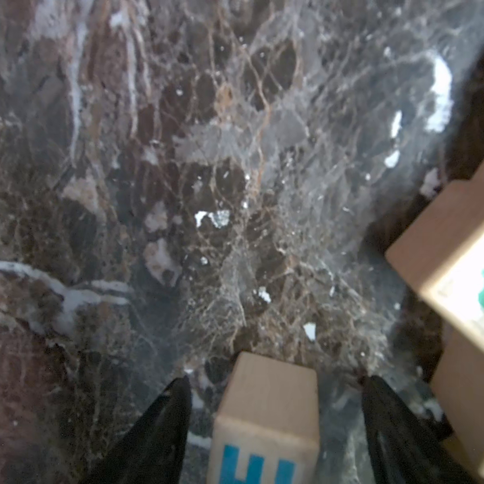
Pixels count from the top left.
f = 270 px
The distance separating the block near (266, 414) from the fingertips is 1.8 cm.
